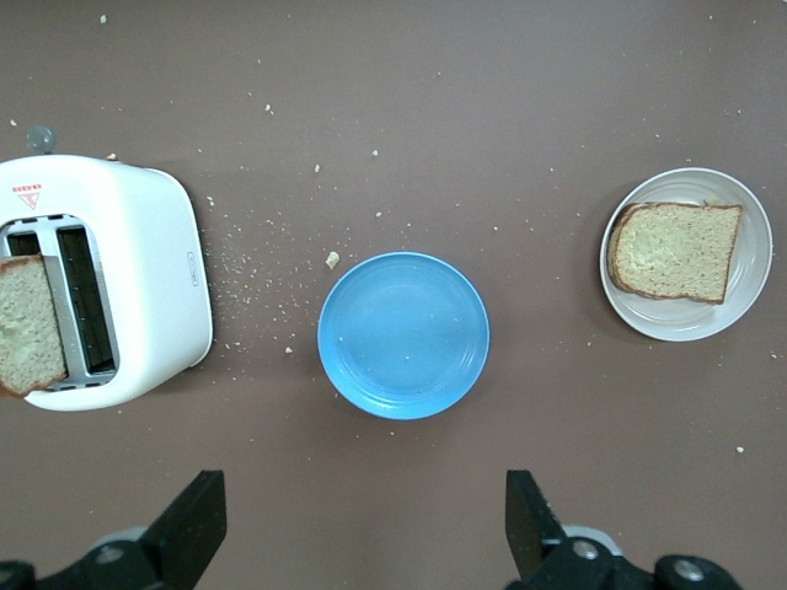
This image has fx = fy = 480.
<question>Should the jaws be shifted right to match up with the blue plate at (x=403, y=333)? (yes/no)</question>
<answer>yes</answer>
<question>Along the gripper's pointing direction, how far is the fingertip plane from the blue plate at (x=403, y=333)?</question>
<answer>To be level with the blue plate at (x=403, y=333), the gripper must still advance 0.405 metres.</answer>
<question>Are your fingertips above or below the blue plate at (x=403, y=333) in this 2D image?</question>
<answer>In the 2D image, the fingertips are below the blue plate at (x=403, y=333).</answer>
